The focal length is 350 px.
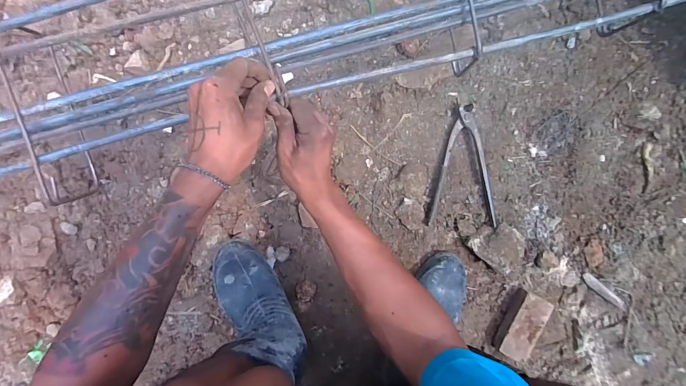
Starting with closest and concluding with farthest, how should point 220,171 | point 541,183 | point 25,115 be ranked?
point 220,171, point 25,115, point 541,183

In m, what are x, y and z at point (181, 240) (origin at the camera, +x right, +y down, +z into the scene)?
(-0.141, 0.042, 0.308)

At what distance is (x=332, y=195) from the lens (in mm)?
414

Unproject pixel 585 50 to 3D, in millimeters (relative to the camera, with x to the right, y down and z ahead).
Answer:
(434, -255, 632)

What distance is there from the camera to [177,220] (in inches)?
11.79

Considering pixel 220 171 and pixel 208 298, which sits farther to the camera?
pixel 208 298

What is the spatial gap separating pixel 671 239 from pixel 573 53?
390 mm

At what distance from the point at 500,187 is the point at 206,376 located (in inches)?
21.45

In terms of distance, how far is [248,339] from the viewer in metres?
0.456

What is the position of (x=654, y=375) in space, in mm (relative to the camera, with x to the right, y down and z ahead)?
(583, 342, 659)

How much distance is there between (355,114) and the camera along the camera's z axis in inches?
23.97

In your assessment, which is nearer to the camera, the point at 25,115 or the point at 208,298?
the point at 25,115

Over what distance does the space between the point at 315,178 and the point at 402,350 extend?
20.7 centimetres

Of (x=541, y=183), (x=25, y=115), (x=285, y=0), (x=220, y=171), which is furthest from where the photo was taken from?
(x=541, y=183)

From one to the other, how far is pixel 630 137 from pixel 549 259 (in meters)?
0.262

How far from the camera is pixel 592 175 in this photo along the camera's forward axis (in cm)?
64.8

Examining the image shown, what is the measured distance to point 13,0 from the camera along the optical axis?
1.794 ft

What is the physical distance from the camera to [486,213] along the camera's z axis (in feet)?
2.039

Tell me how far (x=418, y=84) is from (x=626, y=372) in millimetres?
659

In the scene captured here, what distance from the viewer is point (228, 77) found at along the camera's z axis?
31.2cm

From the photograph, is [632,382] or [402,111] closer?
[402,111]

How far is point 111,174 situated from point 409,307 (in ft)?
1.794

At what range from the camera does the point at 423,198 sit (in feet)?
2.020
